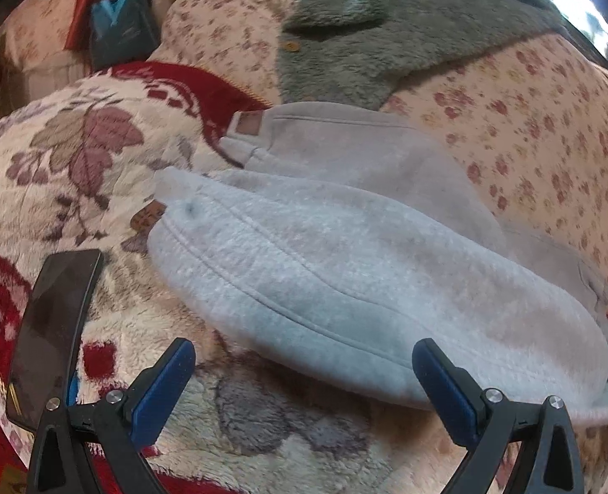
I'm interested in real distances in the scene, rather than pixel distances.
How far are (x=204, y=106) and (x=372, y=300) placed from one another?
35.9 cm

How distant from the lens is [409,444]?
0.11 m

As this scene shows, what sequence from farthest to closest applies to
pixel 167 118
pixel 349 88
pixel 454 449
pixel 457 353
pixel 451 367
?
pixel 349 88 → pixel 167 118 → pixel 457 353 → pixel 454 449 → pixel 451 367

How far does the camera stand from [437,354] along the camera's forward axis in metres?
0.09

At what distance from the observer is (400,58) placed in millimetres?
277

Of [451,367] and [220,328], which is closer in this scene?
[451,367]

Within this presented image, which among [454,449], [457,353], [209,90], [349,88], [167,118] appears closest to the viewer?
[454,449]

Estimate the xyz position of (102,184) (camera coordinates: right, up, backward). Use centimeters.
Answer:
(-21.2, 7.1, -20.6)

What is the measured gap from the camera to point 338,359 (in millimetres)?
125

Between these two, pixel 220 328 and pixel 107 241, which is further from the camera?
pixel 107 241

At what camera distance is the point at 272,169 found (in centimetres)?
29.6

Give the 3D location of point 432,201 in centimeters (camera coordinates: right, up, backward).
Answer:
(14.4, 5.3, -26.2)

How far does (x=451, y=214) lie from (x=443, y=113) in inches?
7.65

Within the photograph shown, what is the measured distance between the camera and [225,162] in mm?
324

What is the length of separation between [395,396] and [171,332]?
13.7 cm

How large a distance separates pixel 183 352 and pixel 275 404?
5.7cm

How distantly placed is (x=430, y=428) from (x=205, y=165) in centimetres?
35.6

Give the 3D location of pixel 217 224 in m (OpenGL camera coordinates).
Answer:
(-0.057, 0.016, -0.164)

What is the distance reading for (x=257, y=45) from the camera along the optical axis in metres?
0.36

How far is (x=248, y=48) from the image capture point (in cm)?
36.0

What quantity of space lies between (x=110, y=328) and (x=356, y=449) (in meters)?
0.17

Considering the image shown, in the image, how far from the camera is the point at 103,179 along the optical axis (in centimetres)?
20.7

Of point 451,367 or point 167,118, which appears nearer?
point 451,367
